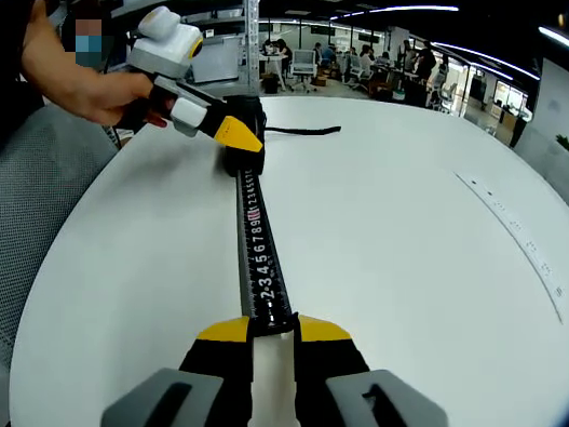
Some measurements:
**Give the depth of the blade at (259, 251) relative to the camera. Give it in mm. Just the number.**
163

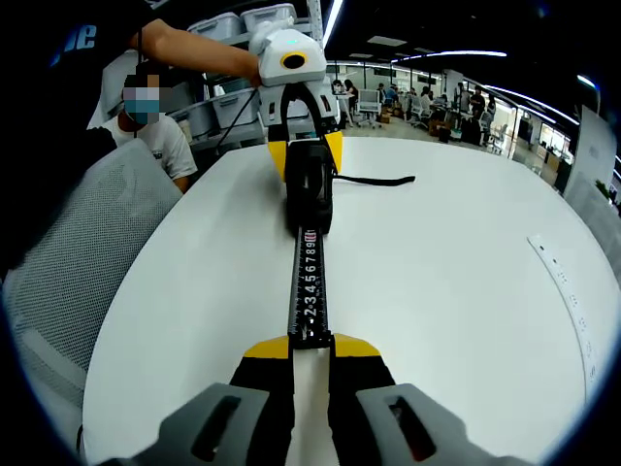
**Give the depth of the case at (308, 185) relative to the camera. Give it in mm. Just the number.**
184

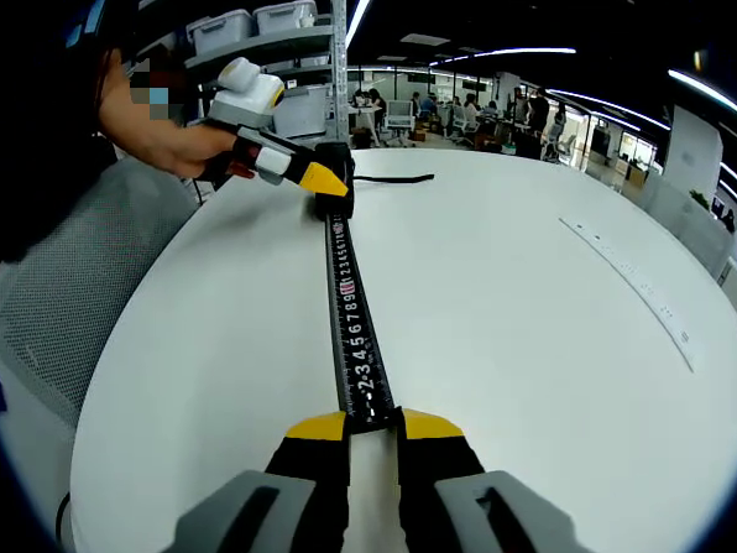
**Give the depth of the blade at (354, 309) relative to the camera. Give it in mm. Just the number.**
174

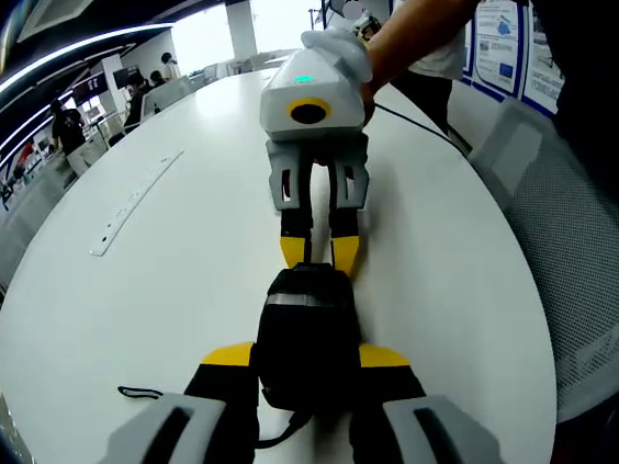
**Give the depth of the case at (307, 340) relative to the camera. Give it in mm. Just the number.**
88

